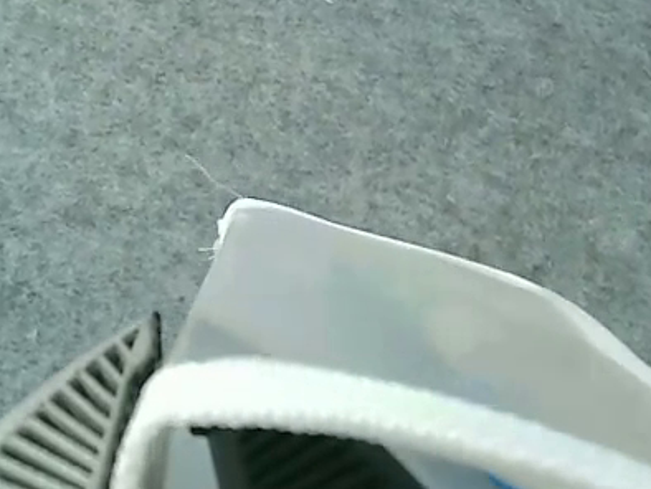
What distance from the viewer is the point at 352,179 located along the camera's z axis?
301mm

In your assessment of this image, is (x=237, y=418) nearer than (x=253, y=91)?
Yes

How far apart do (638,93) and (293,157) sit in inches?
6.04

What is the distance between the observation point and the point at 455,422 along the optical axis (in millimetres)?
109

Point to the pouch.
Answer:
[417,331]

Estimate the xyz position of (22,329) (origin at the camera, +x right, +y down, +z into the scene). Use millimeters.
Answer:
(-108, 30, 256)

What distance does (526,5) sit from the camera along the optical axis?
0.345m

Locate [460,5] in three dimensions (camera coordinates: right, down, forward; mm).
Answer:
(59, -106, 340)

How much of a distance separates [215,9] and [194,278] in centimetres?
12.8

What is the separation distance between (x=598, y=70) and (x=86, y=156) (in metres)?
0.221

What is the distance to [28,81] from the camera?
0.966 ft

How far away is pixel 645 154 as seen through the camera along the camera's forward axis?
12.78 inches

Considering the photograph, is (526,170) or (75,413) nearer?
(75,413)

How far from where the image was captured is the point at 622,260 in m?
0.304

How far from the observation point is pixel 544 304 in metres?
0.290

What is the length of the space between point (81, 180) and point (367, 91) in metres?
0.124

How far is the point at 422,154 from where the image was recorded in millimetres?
310
